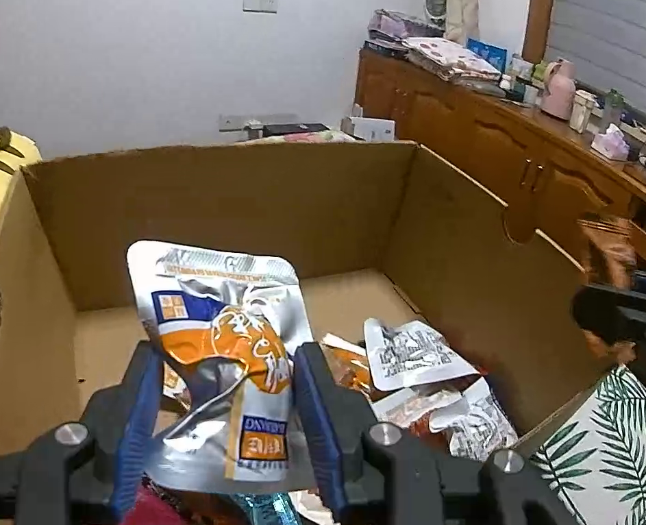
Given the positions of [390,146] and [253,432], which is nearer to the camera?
[253,432]

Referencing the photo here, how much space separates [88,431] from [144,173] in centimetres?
21.0

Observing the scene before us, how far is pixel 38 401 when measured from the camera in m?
0.151

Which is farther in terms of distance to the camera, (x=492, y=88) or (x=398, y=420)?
(x=492, y=88)

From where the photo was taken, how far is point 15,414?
122 millimetres

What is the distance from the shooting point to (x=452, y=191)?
0.315 metres

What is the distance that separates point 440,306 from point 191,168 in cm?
22.1

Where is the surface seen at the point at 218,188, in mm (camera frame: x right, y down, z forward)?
(-70, -50, 278)

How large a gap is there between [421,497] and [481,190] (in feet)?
0.856

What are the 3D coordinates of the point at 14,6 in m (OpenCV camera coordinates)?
(-1.175, -1.048, 1.114)

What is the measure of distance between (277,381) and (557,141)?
1478 millimetres

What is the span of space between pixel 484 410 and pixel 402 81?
6.233 feet

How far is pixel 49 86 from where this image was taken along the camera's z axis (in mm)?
1401

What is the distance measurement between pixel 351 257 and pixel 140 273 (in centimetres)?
27.5

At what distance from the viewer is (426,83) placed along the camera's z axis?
173.3 centimetres

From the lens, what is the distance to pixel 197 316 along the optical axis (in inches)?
4.62

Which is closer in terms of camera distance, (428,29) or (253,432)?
(253,432)

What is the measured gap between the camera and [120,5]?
1367 millimetres

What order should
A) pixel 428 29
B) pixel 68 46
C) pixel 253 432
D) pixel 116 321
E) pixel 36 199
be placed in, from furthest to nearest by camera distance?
pixel 428 29
pixel 68 46
pixel 116 321
pixel 36 199
pixel 253 432

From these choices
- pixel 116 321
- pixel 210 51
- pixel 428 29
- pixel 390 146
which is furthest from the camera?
pixel 428 29

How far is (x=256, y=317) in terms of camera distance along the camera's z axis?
0.131m

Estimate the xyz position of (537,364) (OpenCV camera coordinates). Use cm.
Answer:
(14.9, 6.8, 25.5)

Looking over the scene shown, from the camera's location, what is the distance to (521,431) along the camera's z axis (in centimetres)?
26.5
